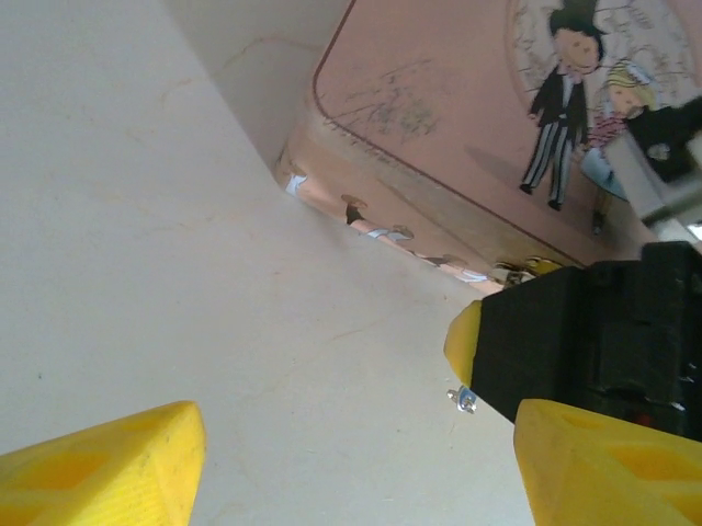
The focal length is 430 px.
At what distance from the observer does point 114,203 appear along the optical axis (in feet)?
0.657

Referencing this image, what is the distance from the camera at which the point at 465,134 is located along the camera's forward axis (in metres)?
0.167

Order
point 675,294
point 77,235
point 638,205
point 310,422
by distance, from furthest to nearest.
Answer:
point 310,422, point 77,235, point 638,205, point 675,294

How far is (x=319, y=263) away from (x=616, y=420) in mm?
166

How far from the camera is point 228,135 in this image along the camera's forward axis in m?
0.222

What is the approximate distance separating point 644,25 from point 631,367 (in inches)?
7.35

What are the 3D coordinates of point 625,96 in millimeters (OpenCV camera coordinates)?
(128, -77, 199)

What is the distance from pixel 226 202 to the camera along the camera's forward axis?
21.7 centimetres

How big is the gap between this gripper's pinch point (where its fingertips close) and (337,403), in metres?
0.133

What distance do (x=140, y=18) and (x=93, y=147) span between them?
72 mm

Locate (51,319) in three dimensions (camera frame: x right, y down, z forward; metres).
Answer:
(-0.131, 0.025, 0.186)

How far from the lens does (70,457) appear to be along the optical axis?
71 mm

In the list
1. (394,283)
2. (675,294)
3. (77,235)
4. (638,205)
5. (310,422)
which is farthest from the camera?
(394,283)

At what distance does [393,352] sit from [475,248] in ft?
0.246

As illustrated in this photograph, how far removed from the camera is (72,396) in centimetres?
18.5

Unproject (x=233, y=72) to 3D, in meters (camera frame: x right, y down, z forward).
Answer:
(-0.063, -0.100, 0.227)

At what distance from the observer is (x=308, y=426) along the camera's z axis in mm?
215

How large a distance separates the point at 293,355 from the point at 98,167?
12.9 cm

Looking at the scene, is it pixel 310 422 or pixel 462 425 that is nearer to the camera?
pixel 310 422

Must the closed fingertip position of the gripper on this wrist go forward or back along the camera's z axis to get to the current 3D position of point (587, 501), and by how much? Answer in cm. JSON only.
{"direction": "back", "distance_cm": 2.7}

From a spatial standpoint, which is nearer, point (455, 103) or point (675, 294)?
point (675, 294)

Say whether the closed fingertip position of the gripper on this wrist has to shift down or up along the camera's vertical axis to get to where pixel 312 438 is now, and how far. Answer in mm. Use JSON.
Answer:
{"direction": "down", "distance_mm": 53}

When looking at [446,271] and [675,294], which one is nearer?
[675,294]

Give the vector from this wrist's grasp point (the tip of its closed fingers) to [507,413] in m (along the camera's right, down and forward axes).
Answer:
(0.053, 0.018, 0.056)

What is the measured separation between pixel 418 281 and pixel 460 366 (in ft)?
0.248

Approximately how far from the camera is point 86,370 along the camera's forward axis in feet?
0.615

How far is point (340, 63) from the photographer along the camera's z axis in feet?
0.508
